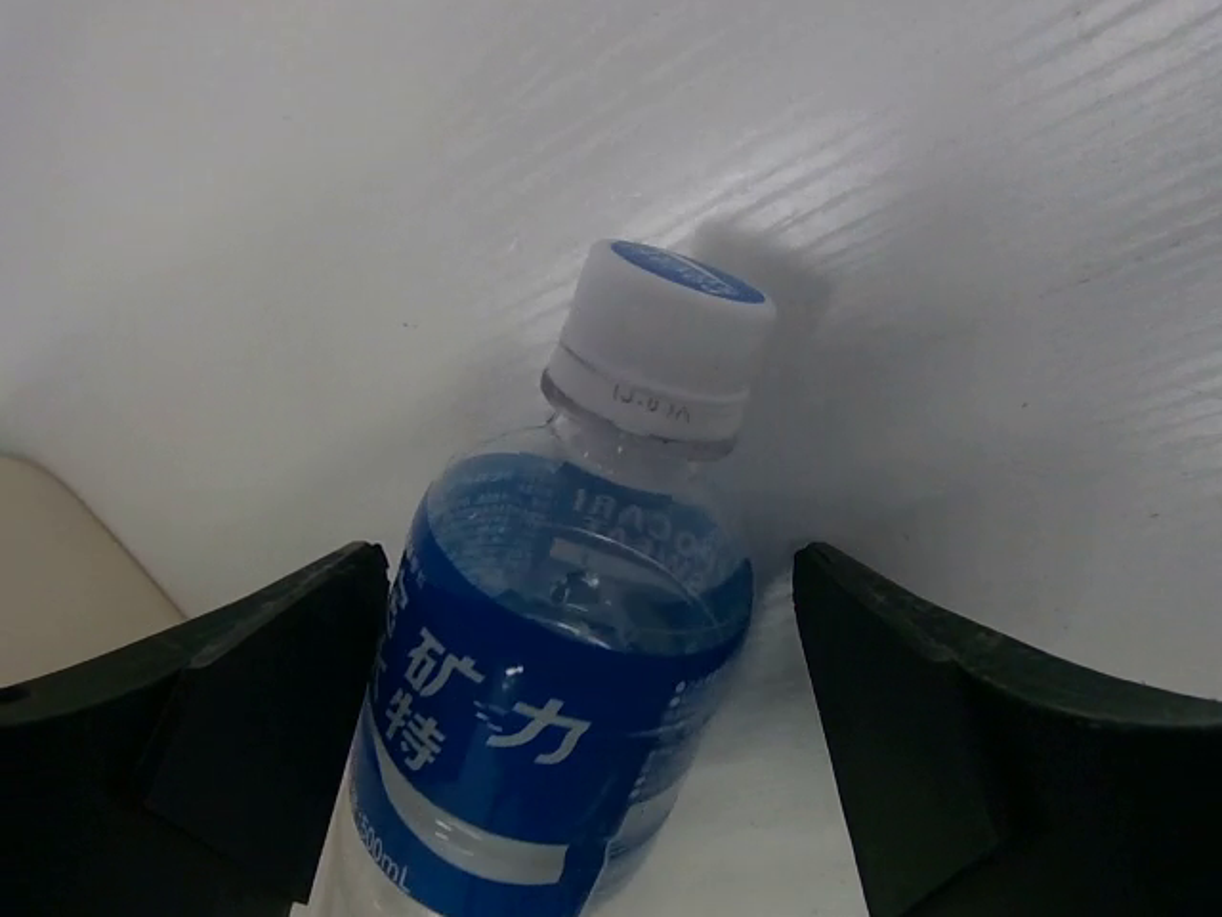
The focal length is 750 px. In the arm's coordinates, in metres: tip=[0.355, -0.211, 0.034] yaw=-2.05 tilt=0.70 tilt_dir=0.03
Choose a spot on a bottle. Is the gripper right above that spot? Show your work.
Bottle: at (569, 606)
Where the gripper would land: (587, 550)
Offset right in the picture ~ 0.016 m, after correcting for the viewing angle (in raw pixels, the point is left of the landing spot)
Offset up in the picture ~ 0.011 m, after correcting for the viewing angle (in raw pixels, the point is below the landing spot)
Picture right, in the arm's axes = (cos(yaw), sin(yaw)) = (cos(-2.05), sin(-2.05)) = (-0.461, -0.887)
Picture up, in the arm's axes = (-sin(yaw), cos(yaw)) = (0.887, -0.461)
Move = offset right * picture right + offset up * picture up = 0.016 * (-0.461, -0.887) + 0.011 * (0.887, -0.461) = (0.002, -0.019) m
Goal = tip + move = (0.355, -0.211) + (0.002, -0.019) = (0.357, -0.230) m
Distance to move = sqrt(0.002**2 + (-0.019)**2) = 0.019 m
Lined up (within 0.02 m)? 0.019 < 0.02, so yes
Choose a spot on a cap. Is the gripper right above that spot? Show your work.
Cap: at (663, 335)
Where the gripper would land: (587, 550)
Offset right in the picture ~ 0.023 m
Offset up in the picture ~ 0.046 m
Picture right, in the arm's axes = (cos(yaw), sin(yaw)) = (cos(-2.05), sin(-2.05)) = (-0.461, -0.887)
Picture up, in the arm's axes = (-sin(yaw), cos(yaw)) = (0.887, -0.461)
Move = offset right * picture right + offset up * picture up = 0.023 * (-0.461, -0.887) + 0.046 * (0.887, -0.461) = (0.030, -0.042) m
Goal = tip + move = (0.355, -0.211) + (0.030, -0.042) = (0.385, -0.253) m
Distance to move = sqrt(0.030**2 + (-0.042)**2) = 0.052 m
Lined up (within 0.02 m)? 0.052 >= 0.02, so no
